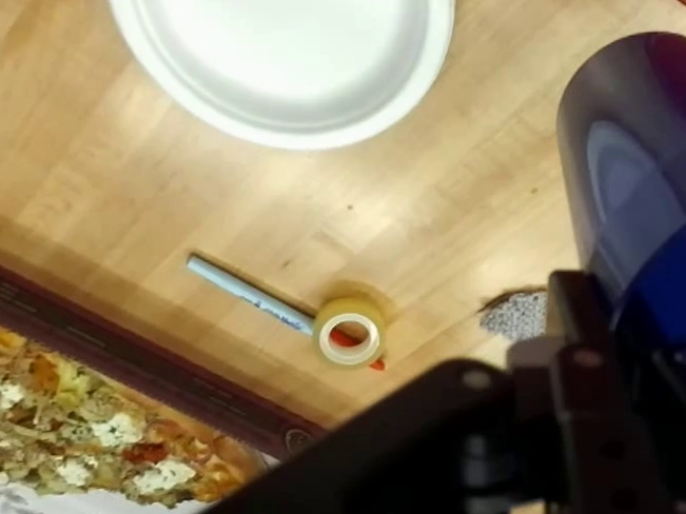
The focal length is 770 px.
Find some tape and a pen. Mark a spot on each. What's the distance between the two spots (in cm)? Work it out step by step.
Tape: pixel (349, 304), depth ≈ 47.4 cm
Pen: pixel (249, 293), depth ≈ 47.2 cm
Offset across the image ≈ 6.1 cm
Depth offset = 47.4 − 47.2 = 0.2 cm
Straight-line distance = √(offset across the image² + depth offset²) = √(6.1² + 0.2²) = 6.1 cm
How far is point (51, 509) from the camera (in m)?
0.641
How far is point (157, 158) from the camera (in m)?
0.420
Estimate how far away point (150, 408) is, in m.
0.524
